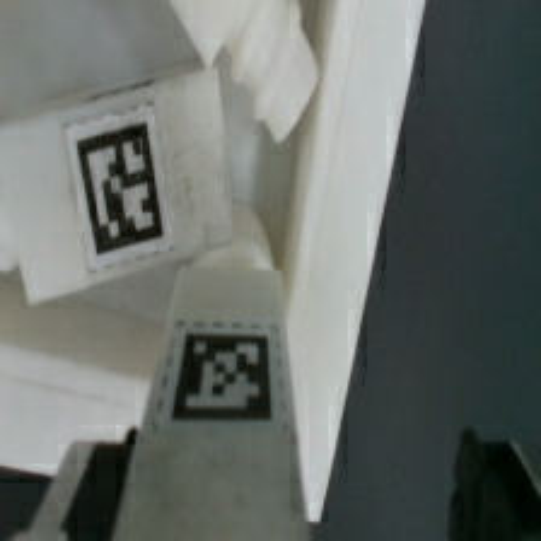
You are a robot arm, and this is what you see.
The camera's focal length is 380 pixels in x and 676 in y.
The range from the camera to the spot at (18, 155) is 10.9 cm.
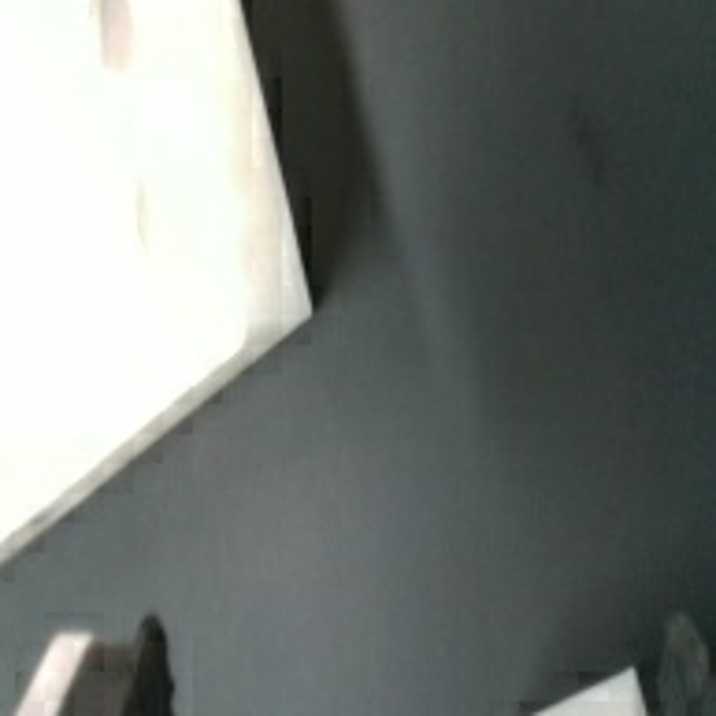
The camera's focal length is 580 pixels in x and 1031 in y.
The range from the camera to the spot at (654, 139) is 11.2 cm.
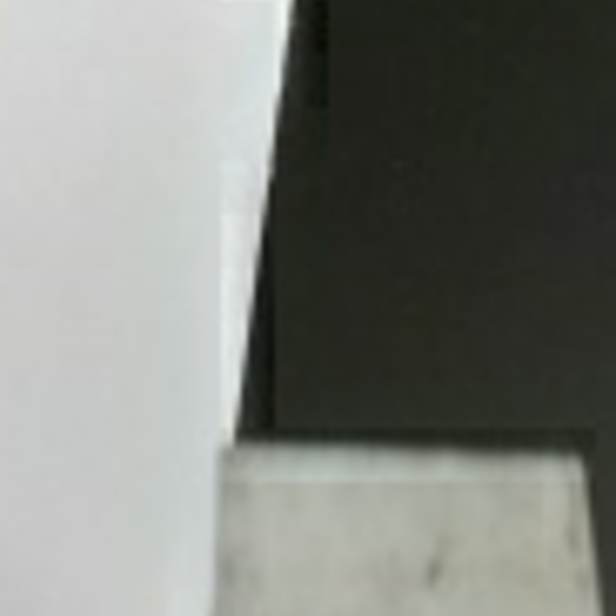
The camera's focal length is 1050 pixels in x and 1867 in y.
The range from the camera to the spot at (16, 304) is 14.8 cm.
